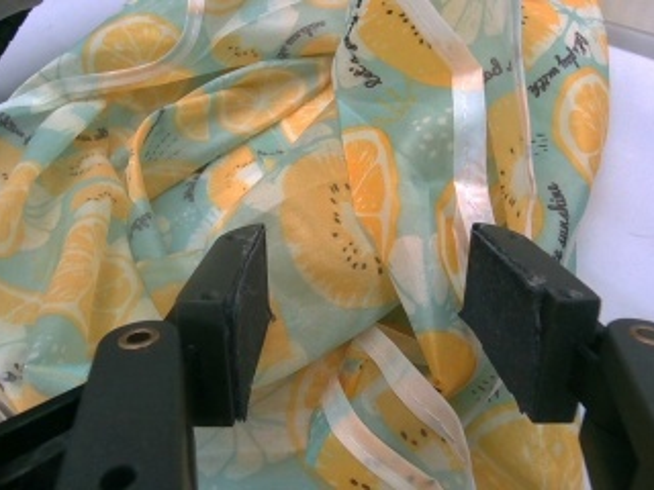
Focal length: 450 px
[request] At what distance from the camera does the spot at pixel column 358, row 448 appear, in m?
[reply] 0.10 m
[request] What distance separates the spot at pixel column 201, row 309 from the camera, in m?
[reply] 0.07 m
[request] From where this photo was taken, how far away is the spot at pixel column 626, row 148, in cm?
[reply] 16 cm
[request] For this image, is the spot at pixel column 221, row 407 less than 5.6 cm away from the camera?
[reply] no
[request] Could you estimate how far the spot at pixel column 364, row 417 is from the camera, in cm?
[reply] 11 cm
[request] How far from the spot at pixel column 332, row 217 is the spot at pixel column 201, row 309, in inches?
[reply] 3 in
